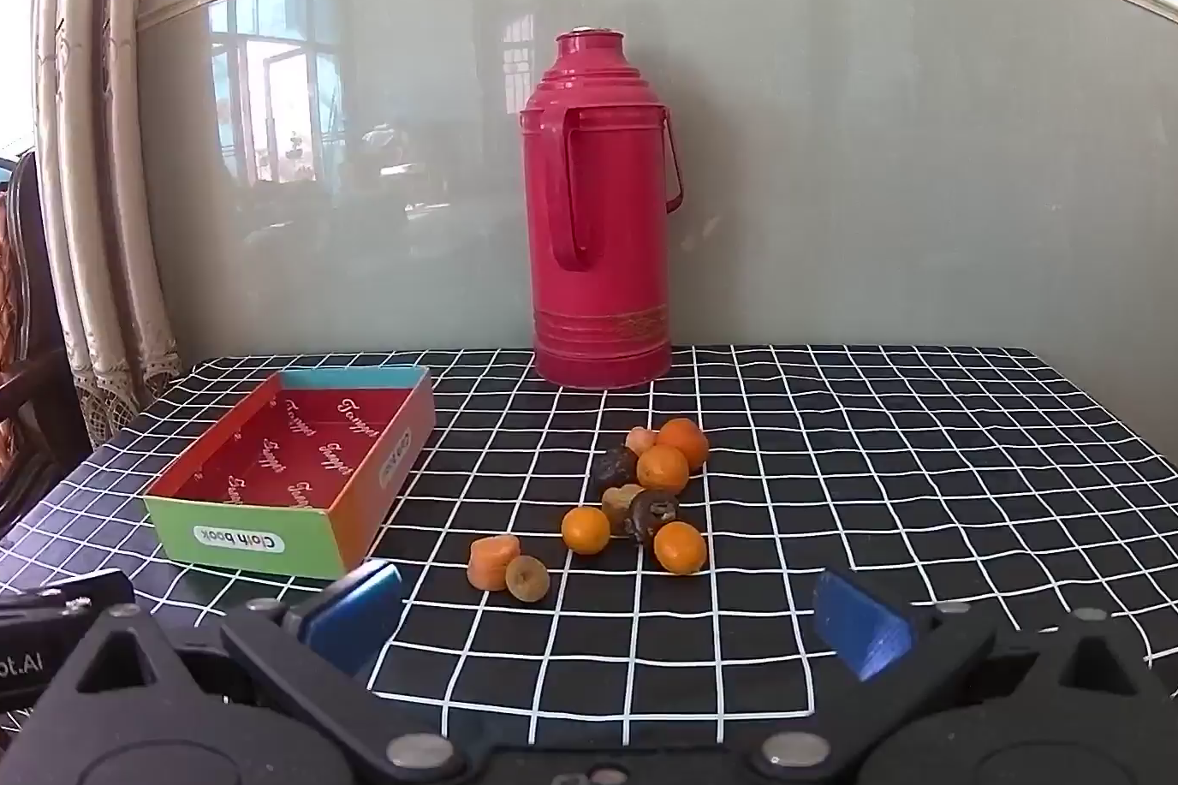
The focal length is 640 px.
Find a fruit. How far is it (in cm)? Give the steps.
Pixel: (680, 549)
Edge pixels: (660, 528), (699, 567)
Apparent size = √((699 − 660)² + (567 − 528)²) = 55 px
Physical size ≈ 3.4 cm
Depth = focal length × physical size ÷ apparent size = 640 × 3.4 ÷ 55 = 39.6 cm
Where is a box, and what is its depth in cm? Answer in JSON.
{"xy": [290, 487], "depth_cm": 47.2}
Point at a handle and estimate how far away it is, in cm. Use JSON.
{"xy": [566, 240], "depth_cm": 55.1}
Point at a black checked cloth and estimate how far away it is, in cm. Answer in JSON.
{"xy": [956, 472], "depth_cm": 46.3}
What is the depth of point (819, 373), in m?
0.659
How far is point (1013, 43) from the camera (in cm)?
56.3
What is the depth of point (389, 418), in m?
0.573
